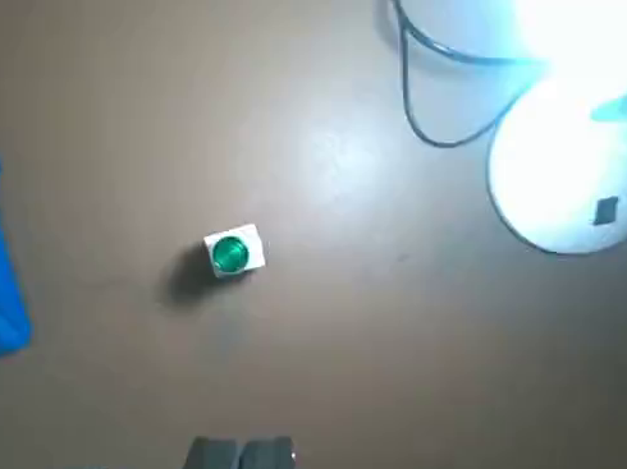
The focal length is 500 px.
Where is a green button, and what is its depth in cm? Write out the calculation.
Pixel: (232, 254)
Edges: (213, 254), (248, 254)
Size in pixels = 248 - 213 = 35 px
True size ≈ 2.3 cm
Depth = focal length × true size / size in pixels = 500 × 2.3 / 35 = 32.9 cm
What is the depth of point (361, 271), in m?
0.40
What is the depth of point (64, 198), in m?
0.39
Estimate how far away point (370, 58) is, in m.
0.37
